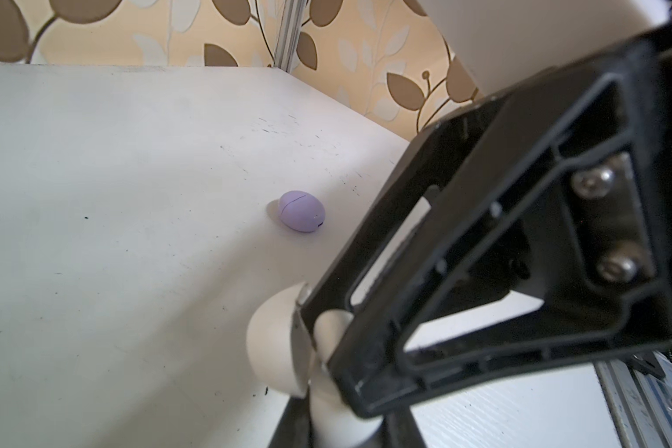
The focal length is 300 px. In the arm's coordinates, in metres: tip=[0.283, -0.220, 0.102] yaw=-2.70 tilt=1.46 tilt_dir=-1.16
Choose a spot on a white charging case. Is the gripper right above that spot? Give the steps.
White charging case: at (345, 438)
Spot straight below the gripper: (346, 400)
Error right in the picture ≈ -0.005 m
Error up in the picture ≈ -0.015 m
Picture right, in the arm's axes = (cos(yaw), sin(yaw)) = (cos(-2.70), sin(-2.70)) = (-0.904, -0.427)
Picture up, in the arm's axes = (-sin(yaw), cos(yaw)) = (0.427, -0.904)
Move = error right × picture right + error up × picture up = -0.005 × (-0.904, -0.427) + (-0.015) × (0.427, -0.904) = (-0.002, 0.016) m
Target = tip + move = (0.283, -0.220) + (-0.002, 0.016) = (0.281, -0.204) m
Length of the move = √((-0.002)² + 0.016²) = 0.016 m
Lined up (within 0.02 m)? 0.016 < 0.02, so yes
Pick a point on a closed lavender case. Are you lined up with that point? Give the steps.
Closed lavender case: at (301, 210)
Spot straight below the gripper: (346, 400)
Error right in the picture ≈ -0.026 m
Error up in the picture ≈ 0.204 m
Picture right, in the arm's axes = (cos(yaw), sin(yaw)) = (cos(-2.70), sin(-2.70)) = (-0.904, -0.427)
Picture up, in the arm's axes = (-sin(yaw), cos(yaw)) = (0.427, -0.904)
Move = error right × picture right + error up × picture up = -0.026 × (-0.904, -0.427) + 0.204 × (0.427, -0.904) = (0.111, -0.173) m
Target = tip + move = (0.283, -0.220) + (0.111, -0.173) = (0.394, -0.393) m
Length of the move = √(0.111² + (-0.173)²) = 0.206 m
Lined up (within 0.02 m)? 0.206 ≥ 0.02, so no
